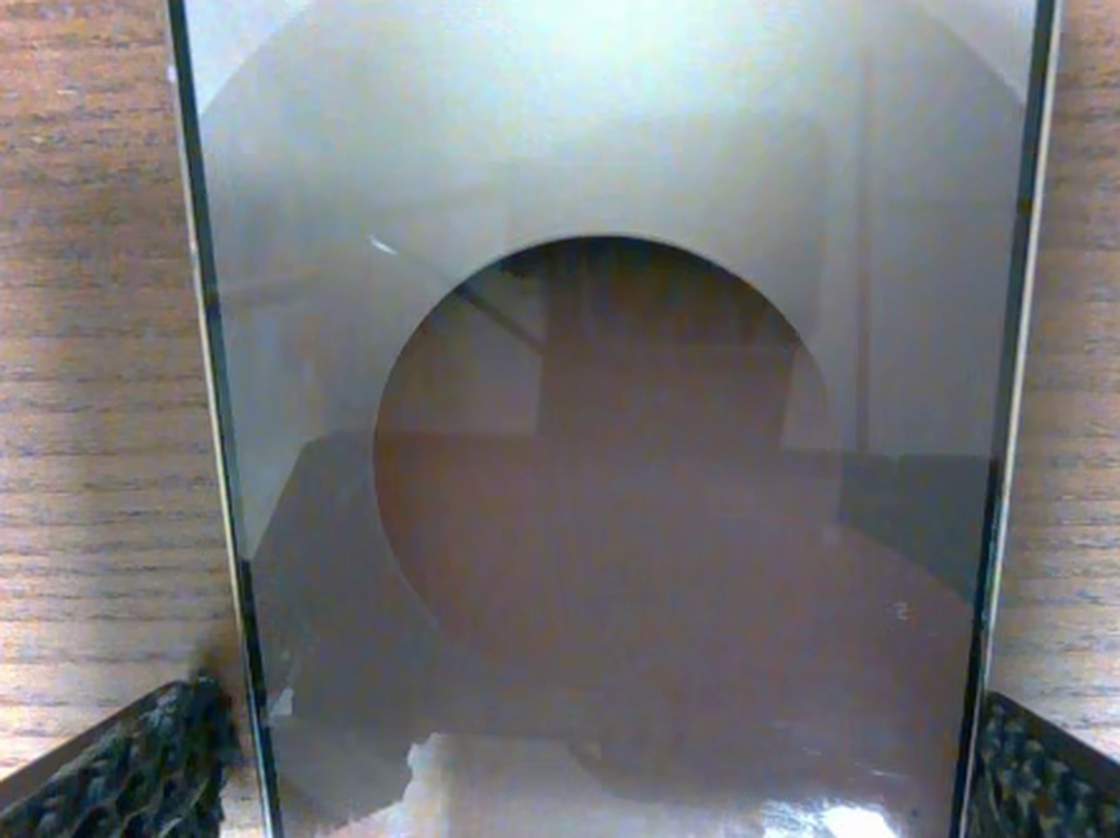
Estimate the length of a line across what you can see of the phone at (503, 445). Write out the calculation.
Real span: about 8.2 cm
Endpoints: (220, 445), (1010, 445)
Apparent span = 1010 - 220 = 790 px
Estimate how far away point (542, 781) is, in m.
0.092
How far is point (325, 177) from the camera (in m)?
0.075
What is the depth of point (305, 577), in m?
0.085
